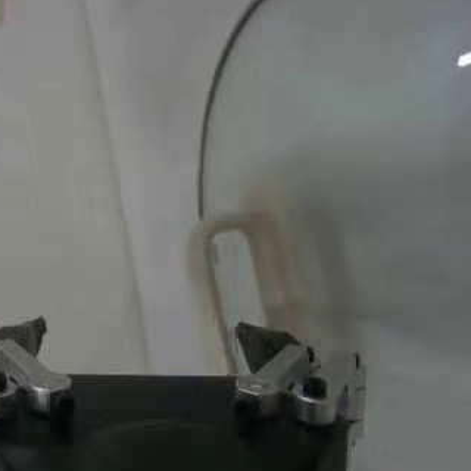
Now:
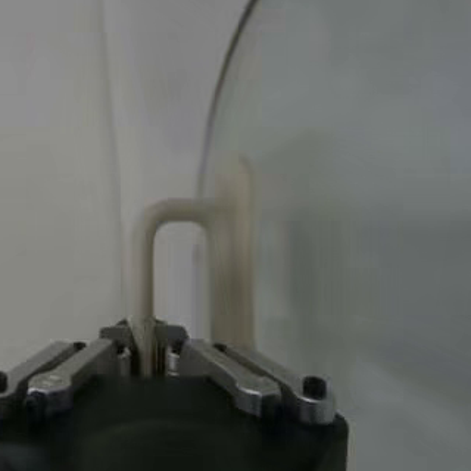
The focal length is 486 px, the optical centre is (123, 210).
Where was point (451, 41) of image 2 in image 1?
[421, 51]
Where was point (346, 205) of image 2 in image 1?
[342, 204]
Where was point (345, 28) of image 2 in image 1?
[322, 41]
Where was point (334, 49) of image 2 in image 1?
[315, 61]
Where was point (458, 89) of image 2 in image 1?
[433, 93]
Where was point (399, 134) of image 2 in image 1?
[384, 136]
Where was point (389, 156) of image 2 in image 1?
[376, 157]
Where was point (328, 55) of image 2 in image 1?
[310, 66]
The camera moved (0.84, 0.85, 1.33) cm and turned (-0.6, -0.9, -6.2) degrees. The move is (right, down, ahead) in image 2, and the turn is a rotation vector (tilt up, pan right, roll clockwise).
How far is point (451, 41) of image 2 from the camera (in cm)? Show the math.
Same point in image 1: (421, 51)
Lens distortion: too large to triangulate
Depth by eye: about 16.2 cm
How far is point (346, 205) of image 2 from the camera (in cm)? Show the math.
Same point in image 1: (342, 204)
Lens distortion: small
Without the rotation = (342, 204) rotated by (0.6, 0.9, 6.2) degrees = (351, 223)
Shift in y = 223 - 205 = 18 px
Pixels from centre = 223 - 210 = 13 px
Depth = (focal length * move down - pixels from centre * move ahead) / shift = (486 * 0.85 - 13 * 1.33) / 18 = (413.1 - 17.29) / 18 = 395.81 / 18 = 22.0 cm
